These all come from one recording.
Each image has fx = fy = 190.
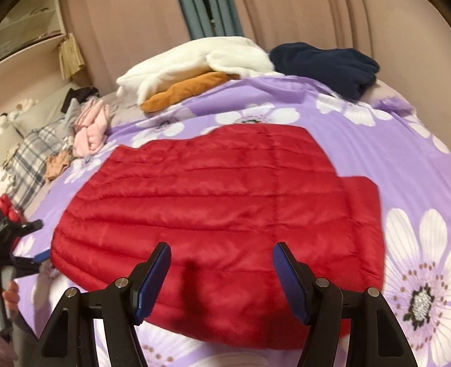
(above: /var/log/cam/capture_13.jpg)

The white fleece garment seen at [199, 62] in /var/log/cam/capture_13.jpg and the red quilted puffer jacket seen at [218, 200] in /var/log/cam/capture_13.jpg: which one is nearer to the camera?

The red quilted puffer jacket.

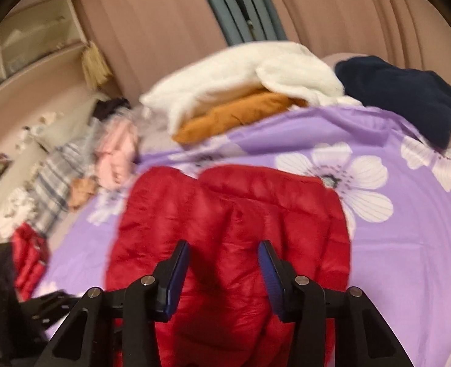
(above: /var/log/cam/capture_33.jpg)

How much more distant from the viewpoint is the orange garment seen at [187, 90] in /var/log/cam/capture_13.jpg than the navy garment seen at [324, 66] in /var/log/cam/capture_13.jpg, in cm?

Roughly 15 cm.

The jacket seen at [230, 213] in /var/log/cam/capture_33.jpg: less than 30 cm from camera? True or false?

True.

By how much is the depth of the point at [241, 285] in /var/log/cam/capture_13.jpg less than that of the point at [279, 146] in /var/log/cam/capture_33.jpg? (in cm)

27 cm.

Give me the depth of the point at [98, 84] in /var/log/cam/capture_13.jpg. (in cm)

Roughly 128 cm.

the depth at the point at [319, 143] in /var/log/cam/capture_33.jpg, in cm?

Roughly 36 cm.

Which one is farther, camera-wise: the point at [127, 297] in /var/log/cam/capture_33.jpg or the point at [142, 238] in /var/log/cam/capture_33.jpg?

The point at [142, 238] in /var/log/cam/capture_33.jpg.

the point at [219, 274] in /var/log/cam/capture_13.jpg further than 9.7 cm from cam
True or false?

True.

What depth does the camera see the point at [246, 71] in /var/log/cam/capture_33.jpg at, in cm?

Roughly 41 cm.

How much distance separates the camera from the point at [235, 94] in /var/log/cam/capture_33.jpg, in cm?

Roughly 43 cm.

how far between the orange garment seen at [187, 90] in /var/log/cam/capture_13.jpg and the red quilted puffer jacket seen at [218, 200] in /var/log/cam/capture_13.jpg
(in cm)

Roughly 49 cm.

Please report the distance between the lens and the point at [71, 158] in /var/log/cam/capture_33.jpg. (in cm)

Roughly 89 cm.

